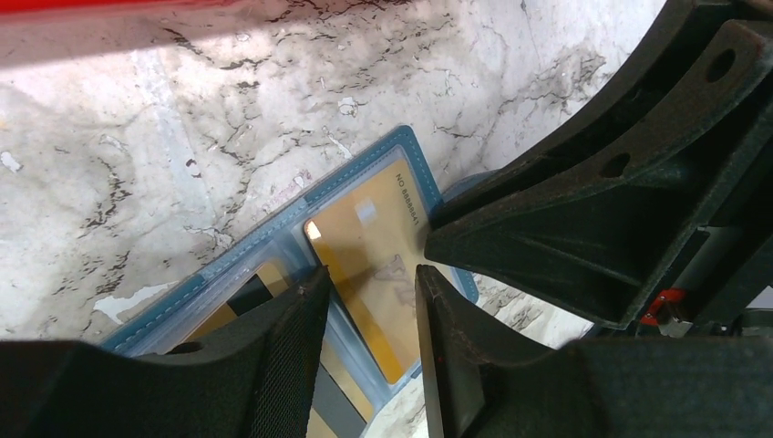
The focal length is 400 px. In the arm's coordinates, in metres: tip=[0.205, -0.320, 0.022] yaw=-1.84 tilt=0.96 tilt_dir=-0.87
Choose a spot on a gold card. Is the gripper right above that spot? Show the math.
Gold card: pixel (365, 233)
Where the gripper would land: (348, 265)
Gap right in the picture ≈ 0.009 m
Gap up in the picture ≈ 0.013 m
Picture right, in the arm's axes = (cos(yaw), sin(yaw)) = (cos(-1.84), sin(-1.84)) = (-0.266, -0.964)
Picture up, in the arm's axes = (-sin(yaw), cos(yaw)) = (0.964, -0.266)
Move = gap right * picture right + gap up * picture up = 0.009 * (-0.266, -0.964) + 0.013 * (0.964, -0.266) = (0.010, -0.012) m
Target = tip + move = (0.205, -0.320) + (0.010, -0.012) = (0.215, -0.332) m
Distance to move = sqrt(0.010^2 + (-0.012)^2) = 0.016 m
Lined up (within 0.02 m)? 0.016 < 0.02, so yes
